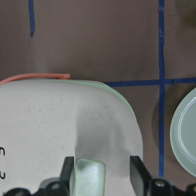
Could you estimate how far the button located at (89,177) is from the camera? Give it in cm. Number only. 16
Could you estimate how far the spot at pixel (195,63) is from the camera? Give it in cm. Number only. 36
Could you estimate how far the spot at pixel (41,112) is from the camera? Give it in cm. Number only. 19
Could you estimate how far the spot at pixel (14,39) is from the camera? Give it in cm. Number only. 36
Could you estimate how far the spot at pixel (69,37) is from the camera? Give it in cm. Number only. 36
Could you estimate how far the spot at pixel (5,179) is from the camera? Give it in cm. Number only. 20
